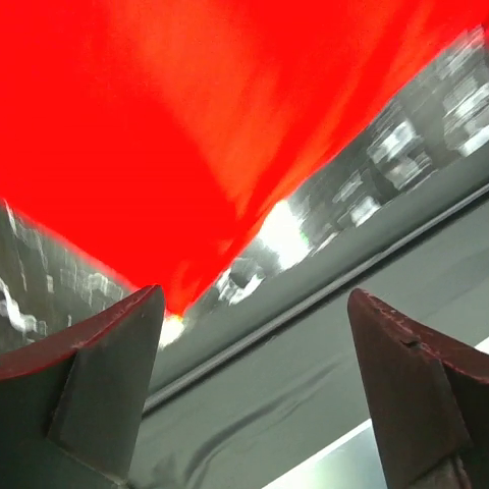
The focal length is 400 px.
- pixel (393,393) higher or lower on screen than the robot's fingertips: lower
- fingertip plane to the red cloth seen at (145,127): 5.0 inches
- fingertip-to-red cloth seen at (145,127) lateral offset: left 2.7 inches
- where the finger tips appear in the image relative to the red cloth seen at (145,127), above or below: below
